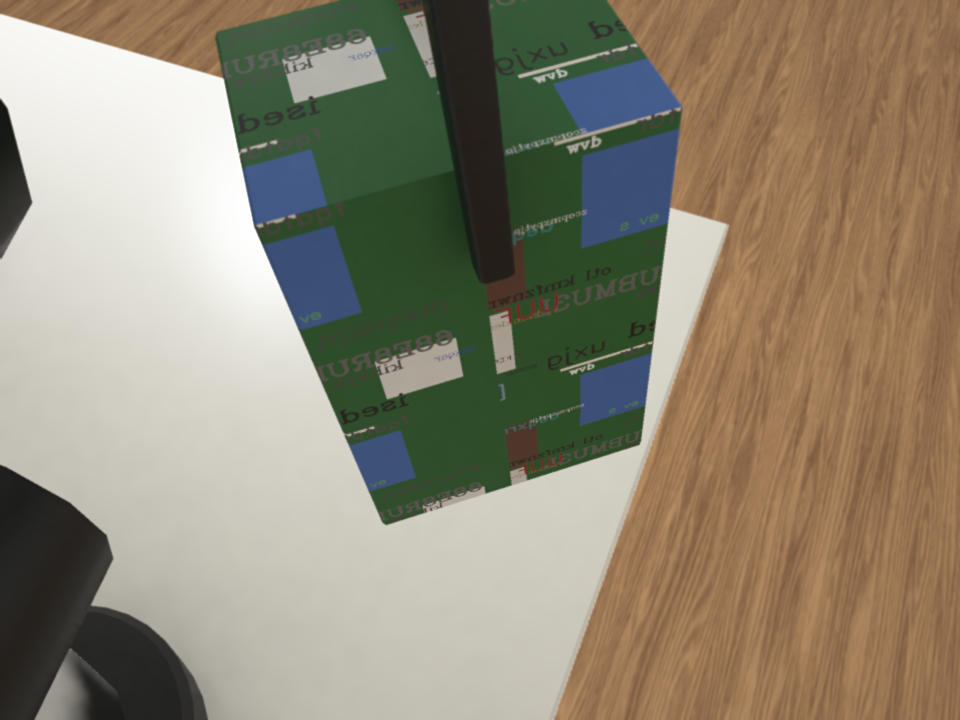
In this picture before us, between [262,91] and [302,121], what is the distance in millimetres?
14

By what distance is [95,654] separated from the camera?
37.8 cm

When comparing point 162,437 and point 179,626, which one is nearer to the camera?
point 179,626

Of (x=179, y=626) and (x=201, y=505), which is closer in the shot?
(x=179, y=626)

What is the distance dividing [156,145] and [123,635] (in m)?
0.387

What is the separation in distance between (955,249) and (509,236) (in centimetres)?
194.4

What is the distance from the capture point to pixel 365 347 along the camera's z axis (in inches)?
7.11

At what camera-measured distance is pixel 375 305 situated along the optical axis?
17.1 cm

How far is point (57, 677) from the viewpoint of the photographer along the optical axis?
0.298 m

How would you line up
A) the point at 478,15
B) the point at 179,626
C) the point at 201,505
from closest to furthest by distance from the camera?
1. the point at 478,15
2. the point at 179,626
3. the point at 201,505

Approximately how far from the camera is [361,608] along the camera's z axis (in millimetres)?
427

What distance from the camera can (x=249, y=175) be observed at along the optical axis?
6.05 inches

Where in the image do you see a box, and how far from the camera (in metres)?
[397,245], 0.160 metres

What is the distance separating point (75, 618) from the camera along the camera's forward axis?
0.280 m

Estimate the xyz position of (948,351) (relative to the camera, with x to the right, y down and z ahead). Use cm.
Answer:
(89.8, -1.6, 164.6)

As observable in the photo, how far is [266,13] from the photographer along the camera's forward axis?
90.89 inches

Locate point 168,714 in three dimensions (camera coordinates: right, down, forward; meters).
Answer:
(-0.132, 0.150, 0.363)

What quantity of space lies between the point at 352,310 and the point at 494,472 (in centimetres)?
8.6
